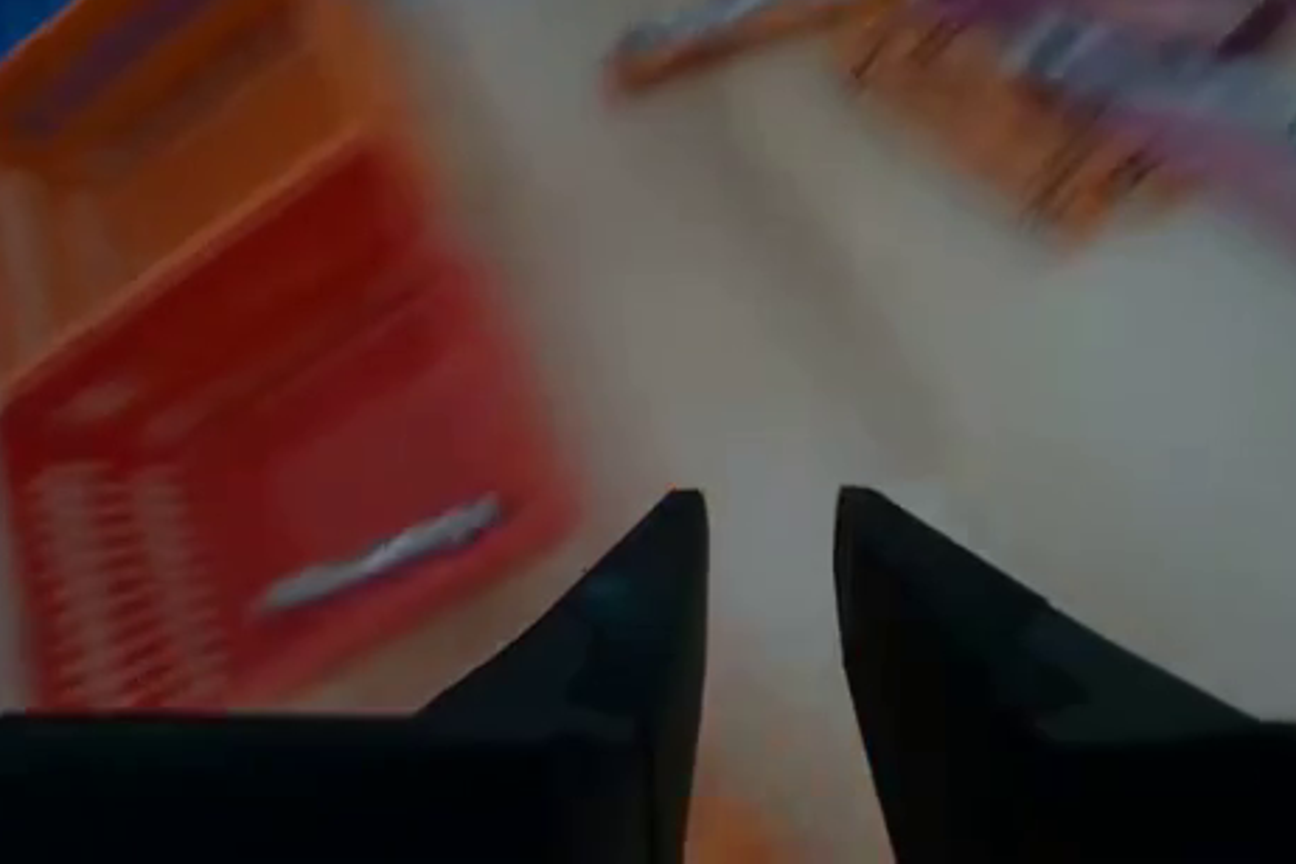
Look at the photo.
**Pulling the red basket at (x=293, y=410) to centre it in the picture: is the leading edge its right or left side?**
right

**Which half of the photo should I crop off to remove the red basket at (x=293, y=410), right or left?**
left

